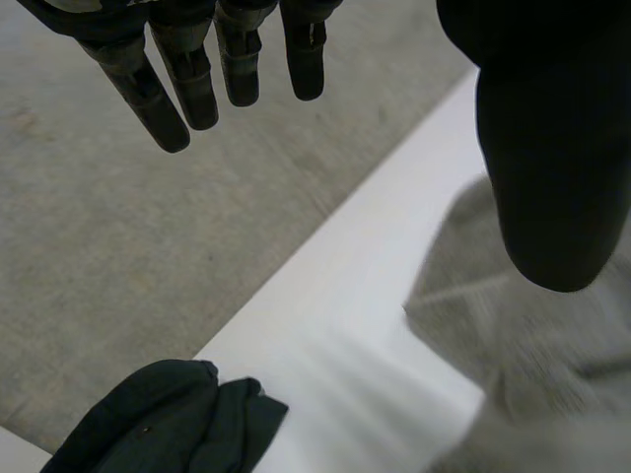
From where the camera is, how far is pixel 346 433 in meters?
0.336

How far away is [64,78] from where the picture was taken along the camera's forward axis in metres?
0.514

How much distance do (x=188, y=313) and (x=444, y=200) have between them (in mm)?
435

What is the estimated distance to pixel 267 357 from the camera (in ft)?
1.639

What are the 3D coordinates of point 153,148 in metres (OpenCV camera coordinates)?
(-0.243, -0.137, 0.575)

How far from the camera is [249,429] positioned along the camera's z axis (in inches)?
15.02

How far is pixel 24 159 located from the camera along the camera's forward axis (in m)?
0.508

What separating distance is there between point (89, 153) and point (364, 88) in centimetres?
47.8

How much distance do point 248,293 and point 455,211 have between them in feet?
1.221

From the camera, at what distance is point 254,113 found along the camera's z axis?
2.089ft

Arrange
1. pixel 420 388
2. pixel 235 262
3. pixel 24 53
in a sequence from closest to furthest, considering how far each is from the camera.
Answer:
pixel 420 388 → pixel 24 53 → pixel 235 262

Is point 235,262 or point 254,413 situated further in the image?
point 235,262

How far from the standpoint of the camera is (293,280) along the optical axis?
62.4cm

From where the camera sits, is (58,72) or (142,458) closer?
(142,458)

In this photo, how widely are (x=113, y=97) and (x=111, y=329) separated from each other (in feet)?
1.125

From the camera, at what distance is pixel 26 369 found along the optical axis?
0.544m

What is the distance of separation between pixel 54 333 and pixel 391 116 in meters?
0.681

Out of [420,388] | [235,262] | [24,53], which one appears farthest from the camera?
[235,262]

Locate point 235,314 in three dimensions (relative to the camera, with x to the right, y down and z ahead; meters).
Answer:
(-0.140, 0.129, 0.666)

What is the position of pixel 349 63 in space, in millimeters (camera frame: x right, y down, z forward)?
(60, -322, 704)

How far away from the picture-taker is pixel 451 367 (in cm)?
32.4

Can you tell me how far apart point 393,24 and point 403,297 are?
1.871 feet

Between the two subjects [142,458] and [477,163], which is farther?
[477,163]
